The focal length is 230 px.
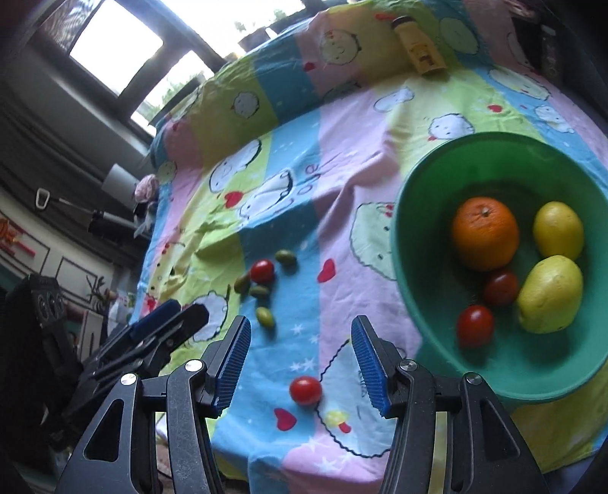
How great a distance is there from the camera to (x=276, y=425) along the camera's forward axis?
0.633 feet

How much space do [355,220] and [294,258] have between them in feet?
0.284

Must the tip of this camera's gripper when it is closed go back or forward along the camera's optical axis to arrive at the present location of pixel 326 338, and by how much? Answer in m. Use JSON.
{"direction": "forward", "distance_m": 0.085}

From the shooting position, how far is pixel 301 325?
23.8 centimetres

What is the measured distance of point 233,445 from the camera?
0.554 feet

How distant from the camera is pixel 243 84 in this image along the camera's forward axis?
0.450 metres

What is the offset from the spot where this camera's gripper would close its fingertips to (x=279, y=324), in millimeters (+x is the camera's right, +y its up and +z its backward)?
(-26, -35, -124)

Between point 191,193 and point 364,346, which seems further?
point 191,193

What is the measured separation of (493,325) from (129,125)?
169.9 cm

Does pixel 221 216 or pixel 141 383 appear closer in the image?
pixel 141 383

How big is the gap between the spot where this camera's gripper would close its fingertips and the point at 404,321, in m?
0.092

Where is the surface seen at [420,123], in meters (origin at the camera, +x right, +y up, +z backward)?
(0.173, 0.199, -0.268)

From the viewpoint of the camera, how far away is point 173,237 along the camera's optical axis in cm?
48.2

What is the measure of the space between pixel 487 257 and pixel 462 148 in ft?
0.314

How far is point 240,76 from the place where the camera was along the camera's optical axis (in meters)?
0.442

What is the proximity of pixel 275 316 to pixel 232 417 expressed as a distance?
0.445 ft

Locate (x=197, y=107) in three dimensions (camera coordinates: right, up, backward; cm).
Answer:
(-29.6, 43.1, -50.9)

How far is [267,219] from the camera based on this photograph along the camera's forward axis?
0.978 feet

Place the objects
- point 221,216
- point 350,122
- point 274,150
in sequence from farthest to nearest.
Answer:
point 274,150 → point 221,216 → point 350,122

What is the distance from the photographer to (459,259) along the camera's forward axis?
0.568 feet

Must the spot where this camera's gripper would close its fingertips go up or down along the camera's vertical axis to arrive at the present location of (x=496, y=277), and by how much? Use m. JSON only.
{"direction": "up", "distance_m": 0.023}

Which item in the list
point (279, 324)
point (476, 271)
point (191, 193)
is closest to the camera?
point (476, 271)

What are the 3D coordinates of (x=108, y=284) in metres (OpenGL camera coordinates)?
(-1.998, -0.250, -1.804)

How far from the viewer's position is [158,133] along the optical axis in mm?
590

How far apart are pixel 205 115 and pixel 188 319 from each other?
605 mm

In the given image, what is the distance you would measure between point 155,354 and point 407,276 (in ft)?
0.519
